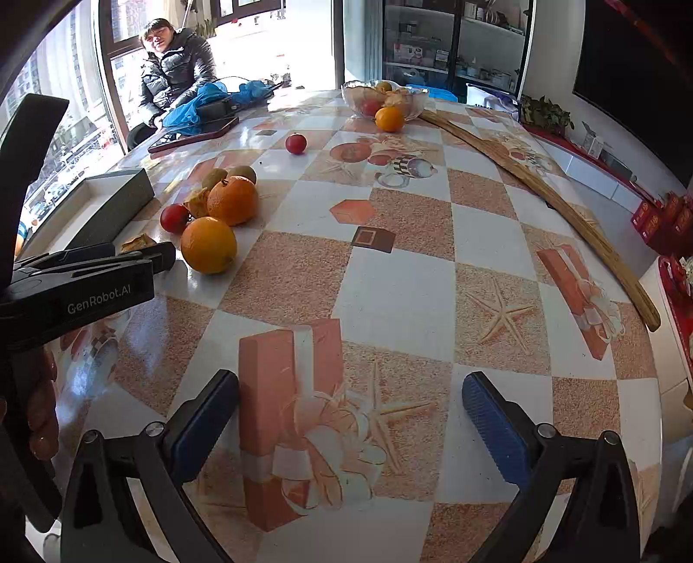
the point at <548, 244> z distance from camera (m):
0.168
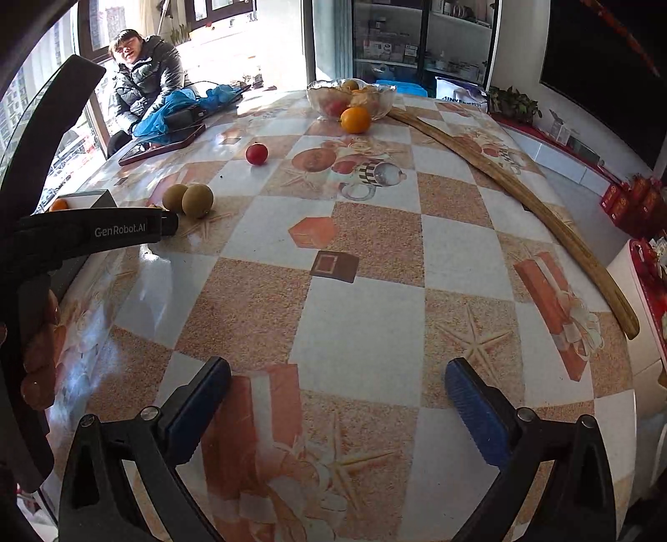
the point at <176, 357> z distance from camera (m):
0.113
